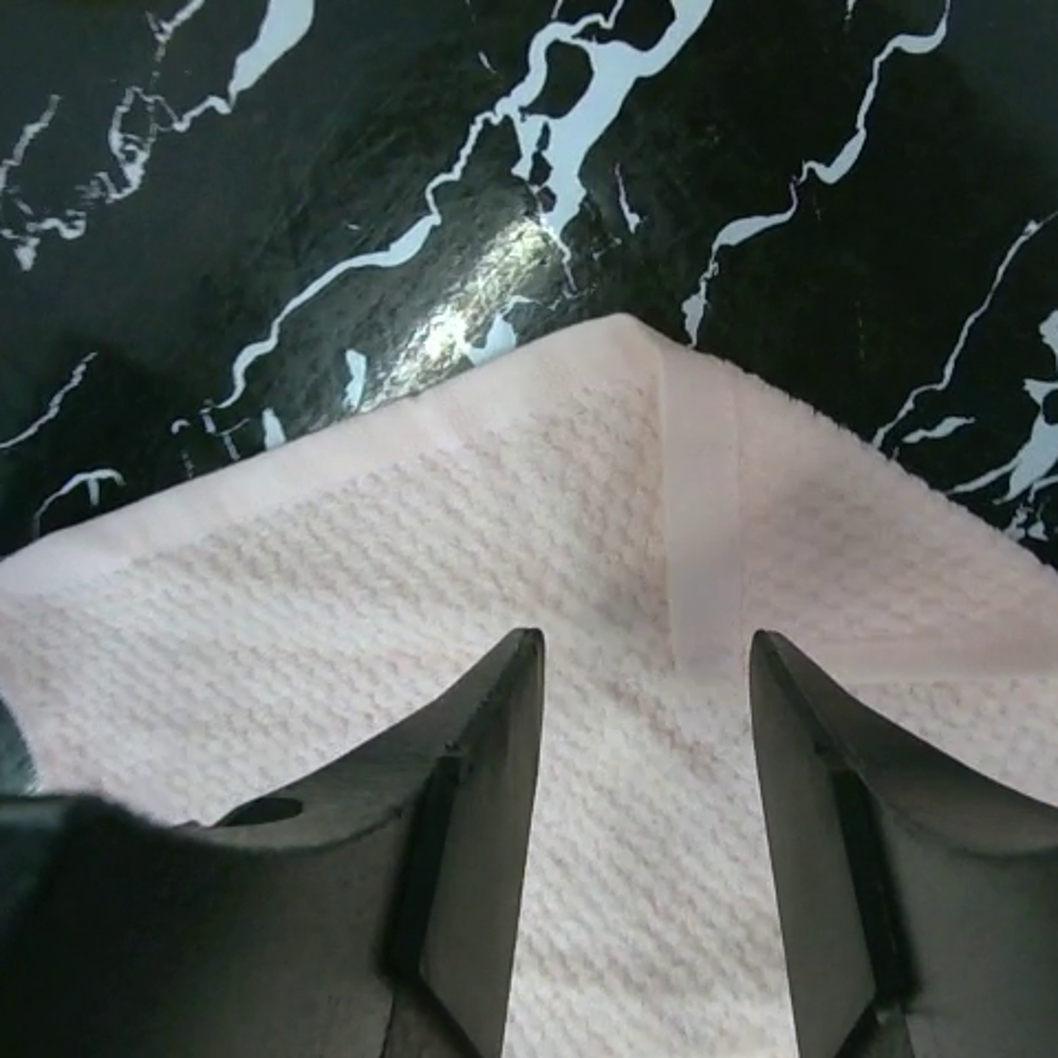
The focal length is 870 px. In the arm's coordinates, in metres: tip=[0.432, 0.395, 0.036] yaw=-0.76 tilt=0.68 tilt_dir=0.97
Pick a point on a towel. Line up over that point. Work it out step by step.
Towel: pixel (609, 490)
Spot straight below the gripper: (659, 614)
Gap right in the picture ≈ -0.009 m
Gap up in the picture ≈ 0.024 m
Picture right, in the arm's axes = (cos(yaw), sin(yaw)) = (cos(-0.76), sin(-0.76)) = (0.725, -0.689)
Picture up, in the arm's axes = (-sin(yaw), cos(yaw)) = (0.689, 0.725)
Move = gap right × picture right + gap up × picture up = -0.009 × (0.725, -0.689) + 0.024 × (0.689, 0.725) = (0.010, 0.024) m
New position = tip + move = (0.432, 0.395) + (0.010, 0.024) = (0.442, 0.419) m
Length of the move = √(0.010² + 0.024²) = 0.026 m
Lined up before moving (within 0.02 m)? 0.026 ≥ 0.02, so no
